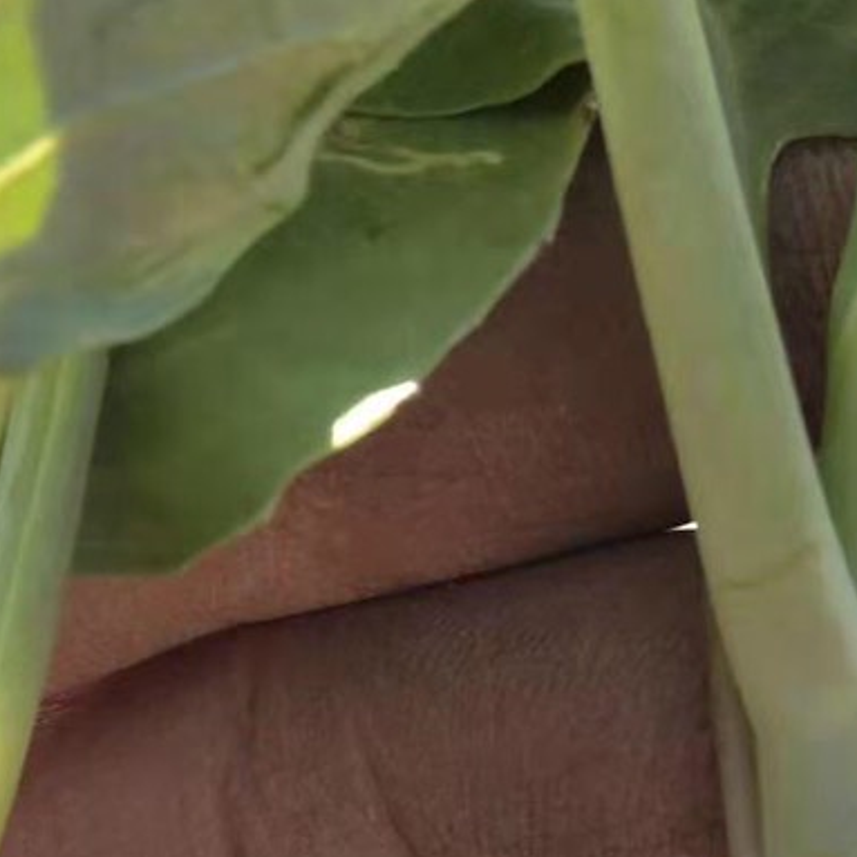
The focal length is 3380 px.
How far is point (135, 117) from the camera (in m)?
0.12
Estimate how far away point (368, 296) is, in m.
0.15
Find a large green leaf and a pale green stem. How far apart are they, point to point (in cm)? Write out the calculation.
Large green leaf: pixel (323, 321), depth ≈ 15.1 cm
Pale green stem: pixel (726, 356), depth ≈ 14.3 cm
Gap across the image ≈ 1.7 cm
Depth gap = 15.1 - 14.3 = 0.8 cm
Total distance = sqrt(gap across the image^2 + depth gap^2) = sqrt(1.7^2 + 0.8^2) = 1.9 cm
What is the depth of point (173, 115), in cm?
12.3
